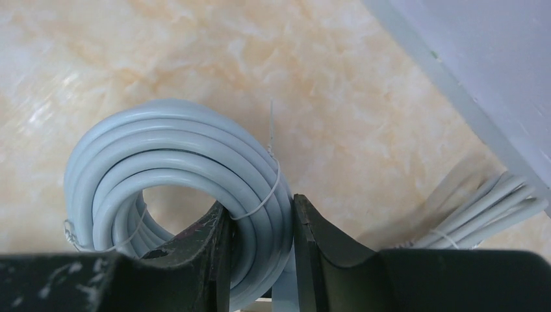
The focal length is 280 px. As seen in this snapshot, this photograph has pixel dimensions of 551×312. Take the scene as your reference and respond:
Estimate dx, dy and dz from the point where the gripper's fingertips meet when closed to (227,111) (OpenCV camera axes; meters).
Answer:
(-0.032, -0.055, 0.060)

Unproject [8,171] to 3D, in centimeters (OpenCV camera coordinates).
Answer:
(-17.8, 0.9, 18.5)

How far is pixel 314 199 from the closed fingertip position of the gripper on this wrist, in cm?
8.3

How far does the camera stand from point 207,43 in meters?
0.205

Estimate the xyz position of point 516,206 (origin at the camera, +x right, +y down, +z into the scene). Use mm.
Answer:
(176, 36, 204)

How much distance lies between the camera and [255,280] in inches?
4.98

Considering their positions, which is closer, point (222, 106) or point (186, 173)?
point (186, 173)

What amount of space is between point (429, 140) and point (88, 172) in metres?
0.245

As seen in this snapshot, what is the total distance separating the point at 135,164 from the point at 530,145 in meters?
0.328

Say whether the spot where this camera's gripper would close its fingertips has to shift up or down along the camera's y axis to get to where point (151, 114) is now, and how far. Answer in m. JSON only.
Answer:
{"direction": "up", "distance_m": 0.038}

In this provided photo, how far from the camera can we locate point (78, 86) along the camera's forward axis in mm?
191

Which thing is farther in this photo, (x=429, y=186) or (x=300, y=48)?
(x=429, y=186)

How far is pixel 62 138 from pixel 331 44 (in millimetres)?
207

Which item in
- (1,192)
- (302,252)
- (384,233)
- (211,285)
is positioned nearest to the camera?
(211,285)

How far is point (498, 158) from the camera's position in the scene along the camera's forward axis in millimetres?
254

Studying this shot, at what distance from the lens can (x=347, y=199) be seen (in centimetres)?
22.8

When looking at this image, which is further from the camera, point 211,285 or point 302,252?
point 302,252

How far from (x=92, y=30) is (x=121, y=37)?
0.75 inches

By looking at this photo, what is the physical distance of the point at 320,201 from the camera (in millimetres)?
224

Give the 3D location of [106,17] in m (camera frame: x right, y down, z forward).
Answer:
(-0.117, -0.097, 0.192)

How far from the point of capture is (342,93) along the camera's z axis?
0.224 meters

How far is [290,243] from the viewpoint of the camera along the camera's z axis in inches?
5.20

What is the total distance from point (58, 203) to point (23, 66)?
0.094m

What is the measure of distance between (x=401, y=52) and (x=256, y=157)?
182mm

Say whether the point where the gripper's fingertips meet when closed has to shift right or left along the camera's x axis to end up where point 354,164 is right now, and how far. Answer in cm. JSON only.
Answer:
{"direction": "right", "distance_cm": 6.8}

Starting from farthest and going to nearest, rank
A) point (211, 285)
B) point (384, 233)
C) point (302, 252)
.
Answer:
point (384, 233) → point (302, 252) → point (211, 285)

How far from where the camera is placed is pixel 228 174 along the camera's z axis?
112 mm
